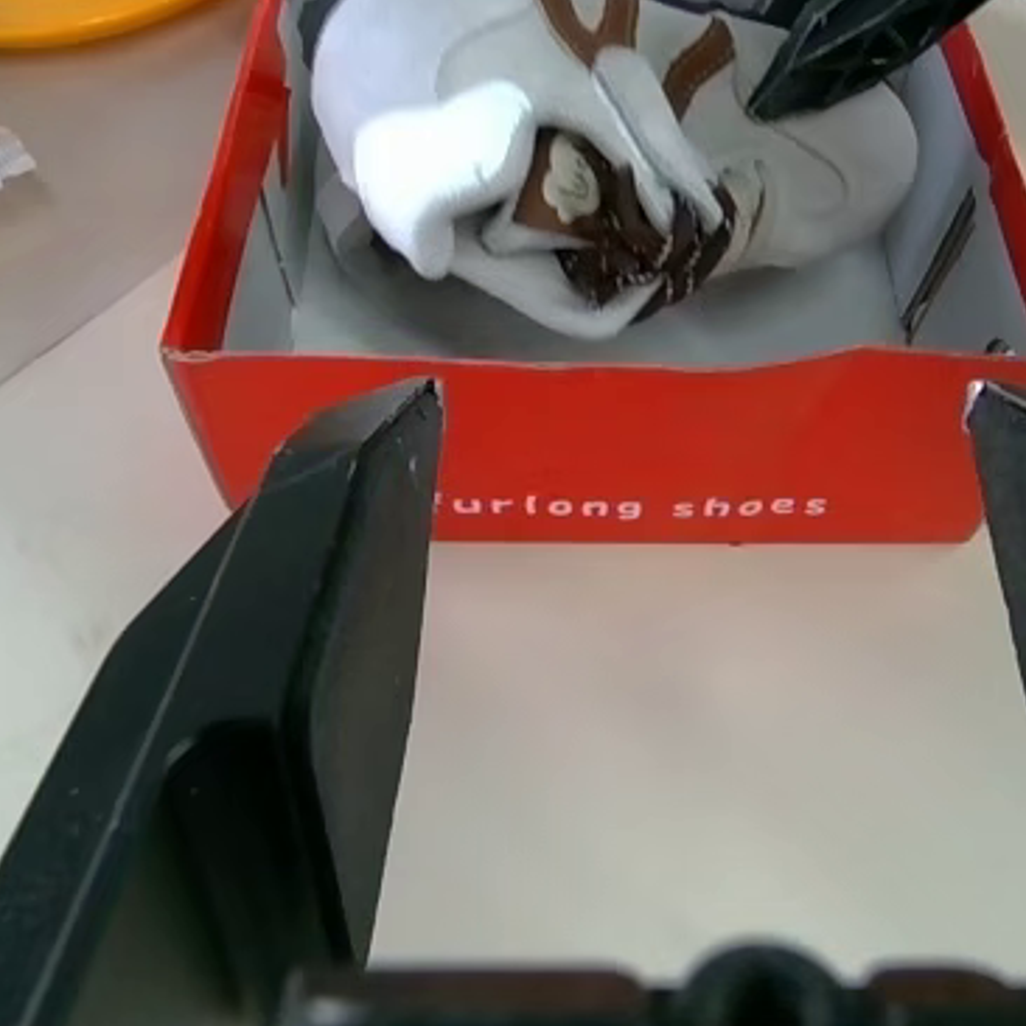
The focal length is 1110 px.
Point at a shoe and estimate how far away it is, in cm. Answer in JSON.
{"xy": [539, 130], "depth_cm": 24.0}
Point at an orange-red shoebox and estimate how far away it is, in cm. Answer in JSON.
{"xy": [789, 416], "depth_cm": 23.4}
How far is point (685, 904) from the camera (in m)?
0.221
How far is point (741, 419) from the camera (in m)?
0.234
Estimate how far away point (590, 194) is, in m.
0.247
